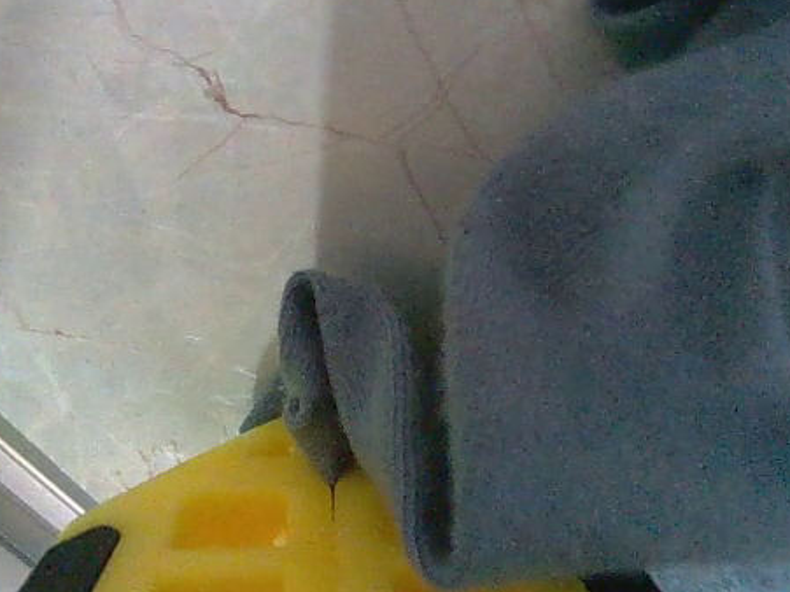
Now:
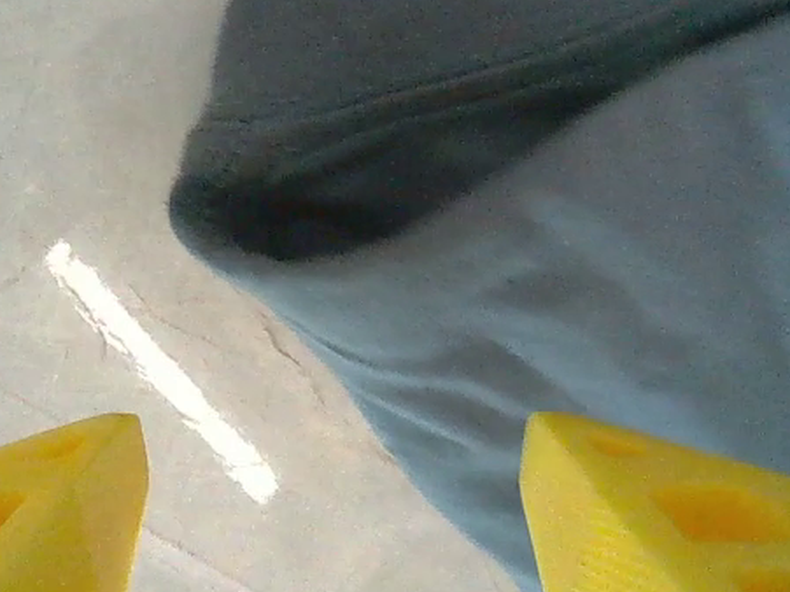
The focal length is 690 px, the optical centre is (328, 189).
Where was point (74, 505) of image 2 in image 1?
on the gripper
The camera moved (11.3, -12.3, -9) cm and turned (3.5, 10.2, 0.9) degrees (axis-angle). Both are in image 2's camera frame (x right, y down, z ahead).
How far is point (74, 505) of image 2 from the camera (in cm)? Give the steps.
Same point in image 1: it moves with the camera, so can't triangulate
Depth by eye ≈ 7.0 cm
